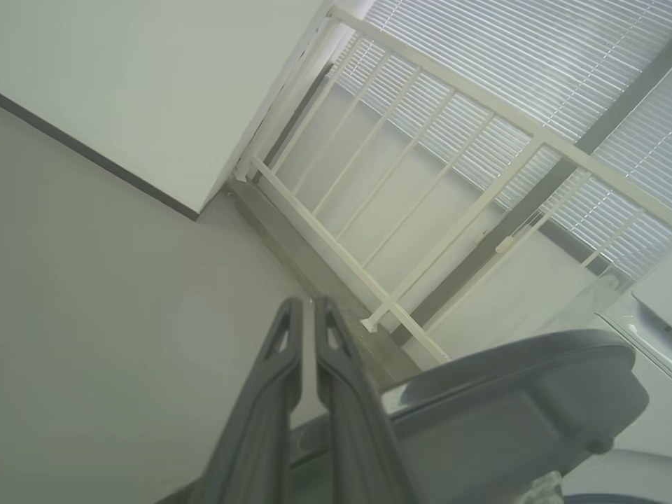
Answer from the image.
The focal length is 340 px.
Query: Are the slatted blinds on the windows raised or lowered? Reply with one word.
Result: Lowered
Query: How far is pixel (290, 149) from me, looking through this camera?
Result: I'd say 5.2 ft.
Query: Estimate depth: pixel (391, 232).
Result: The camera is 4.7 ft from pixel (391, 232).
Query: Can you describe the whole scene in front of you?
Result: The view is tilted, with a plain pale floor on the left and a white railing in front of windows with blinds on the upper right. Two gripper fingers reach up from the bottom, next to a smooth grey object with a rounded edge. A large, plain white surface with a dark lower edge fills the upper left.
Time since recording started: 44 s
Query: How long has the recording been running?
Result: The recording has been running for 44 seconds.
Query: Along the viewing direction, how far away is the white railing at (429, 211)?
Result: I'd estimate 4.6 ft.
Query: distance camera pixel (365, 299)
Result: I'd say 4.9 ft.
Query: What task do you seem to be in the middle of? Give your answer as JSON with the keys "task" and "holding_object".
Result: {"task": "unclear", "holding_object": false}
